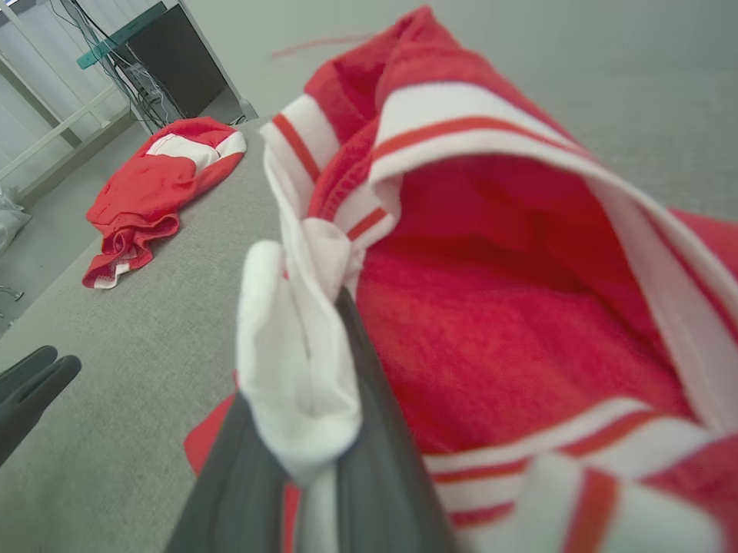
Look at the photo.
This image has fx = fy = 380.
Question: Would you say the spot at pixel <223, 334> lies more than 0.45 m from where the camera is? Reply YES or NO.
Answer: NO.

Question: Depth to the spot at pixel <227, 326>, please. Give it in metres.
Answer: 0.206 m.

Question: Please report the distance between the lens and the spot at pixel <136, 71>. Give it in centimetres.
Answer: 154.4 cm.

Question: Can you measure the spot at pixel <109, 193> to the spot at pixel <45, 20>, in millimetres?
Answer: 2539 mm.

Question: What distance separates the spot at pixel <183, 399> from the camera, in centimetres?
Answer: 18.4 cm.

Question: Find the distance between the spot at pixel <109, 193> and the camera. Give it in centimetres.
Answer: 37.5 cm.

